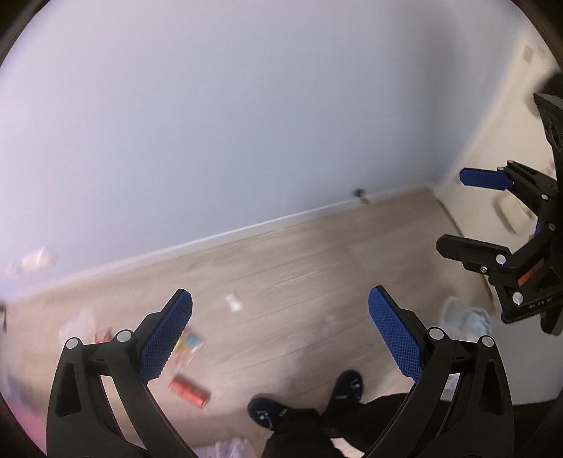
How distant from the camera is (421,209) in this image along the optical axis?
1.063 metres

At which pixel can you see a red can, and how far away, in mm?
[188,388], 545 mm

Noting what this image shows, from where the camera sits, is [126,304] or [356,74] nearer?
[356,74]

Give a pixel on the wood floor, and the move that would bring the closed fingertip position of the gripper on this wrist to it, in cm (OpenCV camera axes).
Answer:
(299, 268), offset (7.4, 10.4, 69.1)

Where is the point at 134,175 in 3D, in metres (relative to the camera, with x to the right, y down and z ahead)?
(-0.465, -0.179, 0.560)

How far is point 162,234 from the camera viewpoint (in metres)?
0.839

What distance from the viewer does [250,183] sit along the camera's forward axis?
78.6cm

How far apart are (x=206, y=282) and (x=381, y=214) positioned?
87.0cm

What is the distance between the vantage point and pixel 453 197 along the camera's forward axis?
1.072m

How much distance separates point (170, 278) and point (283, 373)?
542 mm

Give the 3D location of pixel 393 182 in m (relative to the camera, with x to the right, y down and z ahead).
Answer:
(0.642, -0.281, 1.086)

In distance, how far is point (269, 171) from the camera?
76.4cm

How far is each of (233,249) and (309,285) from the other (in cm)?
32.5

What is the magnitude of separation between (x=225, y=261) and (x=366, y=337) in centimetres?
61.1

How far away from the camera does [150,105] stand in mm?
399

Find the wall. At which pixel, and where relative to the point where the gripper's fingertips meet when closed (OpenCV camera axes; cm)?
(246, 123), offset (-9.7, -34.6, 43.4)

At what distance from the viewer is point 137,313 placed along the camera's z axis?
0.656m

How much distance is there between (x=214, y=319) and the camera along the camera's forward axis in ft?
2.257

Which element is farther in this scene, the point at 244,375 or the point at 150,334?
the point at 244,375

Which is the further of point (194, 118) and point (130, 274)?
point (130, 274)
